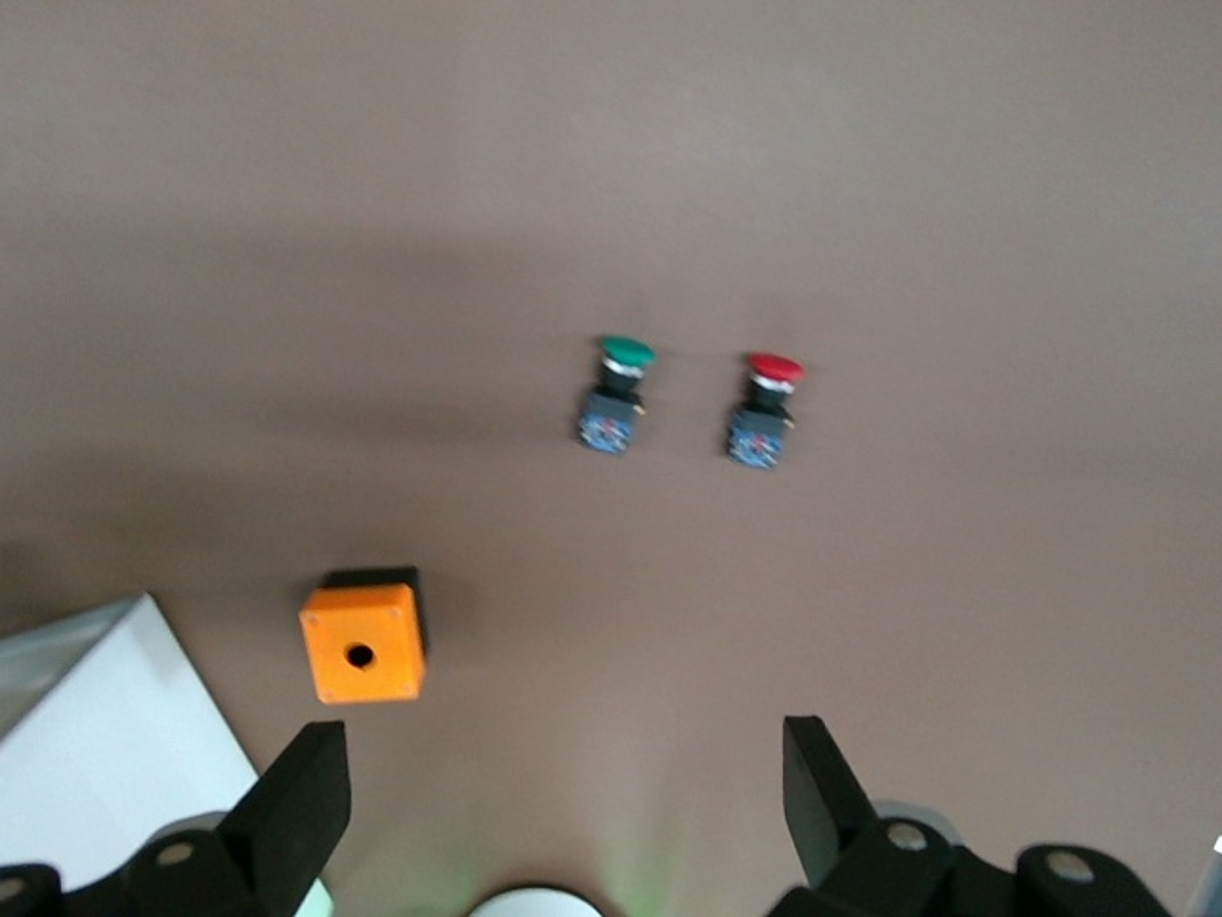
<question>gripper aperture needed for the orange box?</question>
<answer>Approximately 8.6 cm.</answer>
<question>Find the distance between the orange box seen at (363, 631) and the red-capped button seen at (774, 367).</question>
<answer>Approximately 35.0 cm.</answer>
